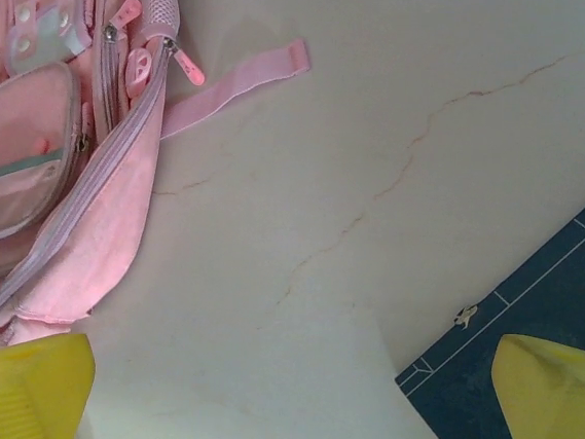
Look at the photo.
1. please estimate depth for the loose pink strap located at (233, 82)
[cm] Round it. Use a full sentence.
The depth at the loose pink strap located at (233, 82) is 30 centimetres.
2. please estimate depth for the backpack located at (53, 170)
[cm] Round it. Use a full sentence.
The depth at the backpack located at (53, 170) is 30 centimetres.
3. please estimate depth for pixel (577, 292)
[cm] Round it. Use a full sentence.
The depth at pixel (577, 292) is 18 centimetres.
4. please estimate depth for pixel (166, 28)
[cm] Round it. Use a full sentence.
The depth at pixel (166, 28) is 30 centimetres.
5. please estimate depth for pixel (440, 194)
[cm] Round it. Use a full sentence.
The depth at pixel (440, 194) is 23 centimetres.
